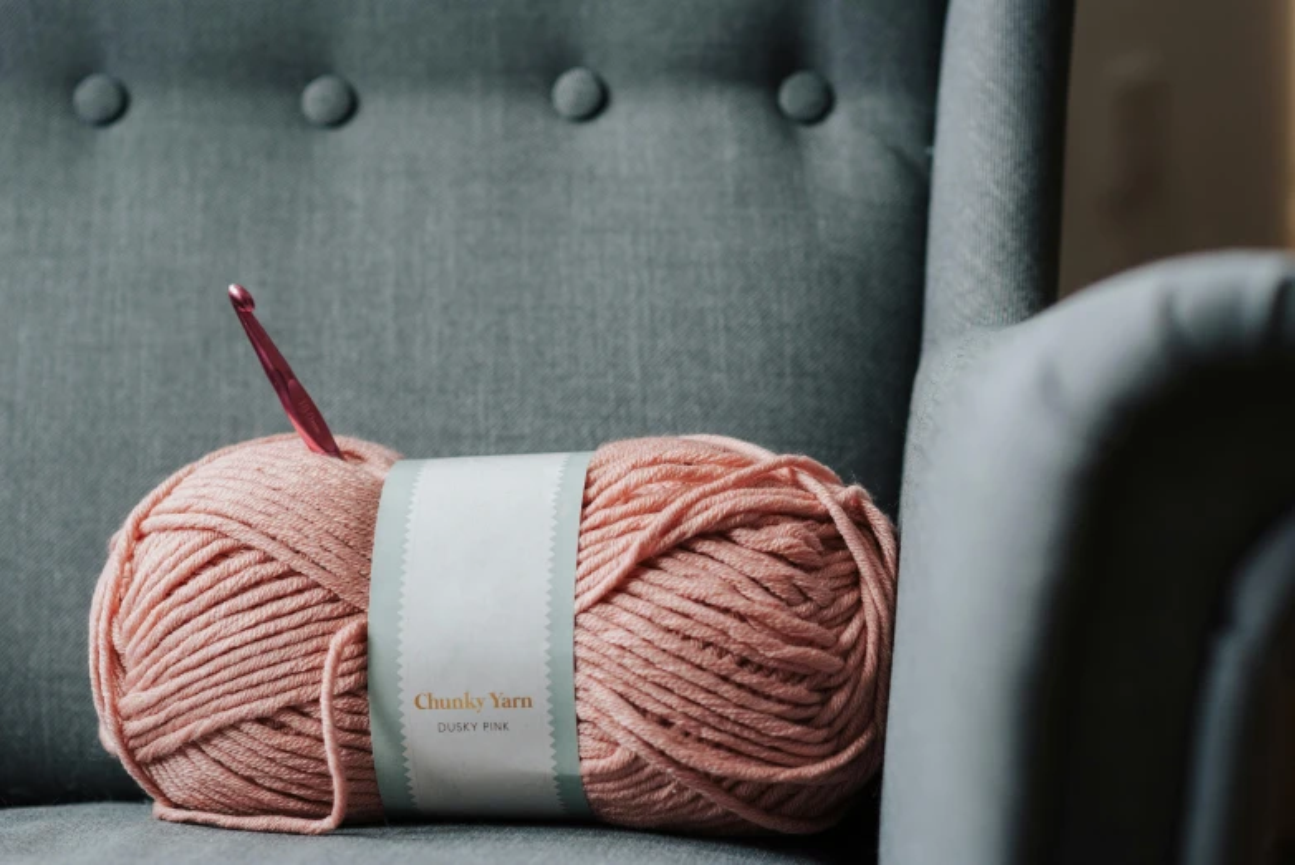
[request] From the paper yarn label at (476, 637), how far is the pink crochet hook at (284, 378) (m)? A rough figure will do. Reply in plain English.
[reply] Going straight from the paper yarn label at (476, 637) to the pink crochet hook at (284, 378) covers 0.09 m.
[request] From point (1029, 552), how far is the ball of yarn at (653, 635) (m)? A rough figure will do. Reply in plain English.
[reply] Going straight from point (1029, 552) to the ball of yarn at (653, 635) covers 0.11 m.
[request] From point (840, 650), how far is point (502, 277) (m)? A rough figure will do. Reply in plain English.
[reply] Going straight from point (840, 650) to point (502, 277) covers 0.19 m.
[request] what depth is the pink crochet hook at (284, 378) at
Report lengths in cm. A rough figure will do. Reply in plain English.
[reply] Relative to the camera, the pink crochet hook at (284, 378) sits at a depth of 44 cm.
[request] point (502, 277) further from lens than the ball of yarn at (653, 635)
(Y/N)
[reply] Y.
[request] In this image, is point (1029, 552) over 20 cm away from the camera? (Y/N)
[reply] Y.
